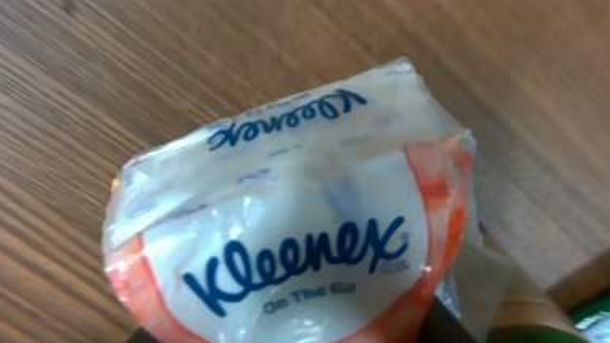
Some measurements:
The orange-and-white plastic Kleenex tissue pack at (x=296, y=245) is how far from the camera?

I'd say 6.7 centimeters.

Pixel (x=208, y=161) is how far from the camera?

I'd say 7.2 centimeters.

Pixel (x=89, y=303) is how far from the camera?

I'd say 18.6 centimeters.

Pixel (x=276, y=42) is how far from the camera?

I'd say 16.0 centimeters.

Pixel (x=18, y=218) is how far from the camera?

I'd say 17.1 centimeters.

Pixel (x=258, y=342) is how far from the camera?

I'd say 6.9 centimeters.

